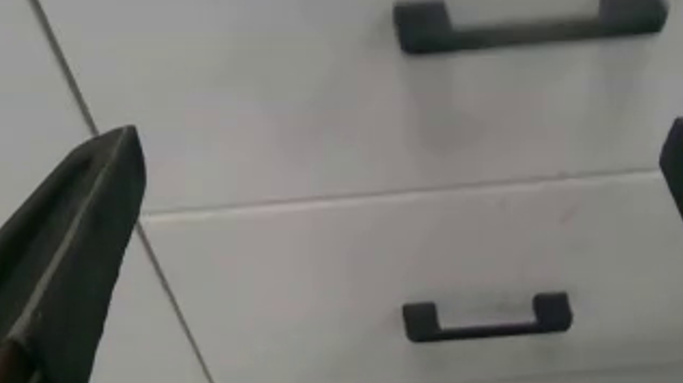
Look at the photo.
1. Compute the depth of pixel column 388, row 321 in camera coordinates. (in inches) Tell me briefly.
Along the camera's viewing axis, pixel column 388, row 321 is 18.4 in out.
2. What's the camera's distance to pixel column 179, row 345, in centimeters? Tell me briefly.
Pixel column 179, row 345 appears at a camera distance of 47.1 cm.
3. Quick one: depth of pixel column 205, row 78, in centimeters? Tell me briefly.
Relative to the camera, pixel column 205, row 78 sits at a depth of 29.9 cm.
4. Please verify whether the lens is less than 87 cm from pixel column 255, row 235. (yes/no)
yes
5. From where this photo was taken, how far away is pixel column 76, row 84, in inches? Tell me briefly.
Along the camera's viewing axis, pixel column 76, row 84 is 11.8 in out.
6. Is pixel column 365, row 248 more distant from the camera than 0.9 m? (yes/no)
no
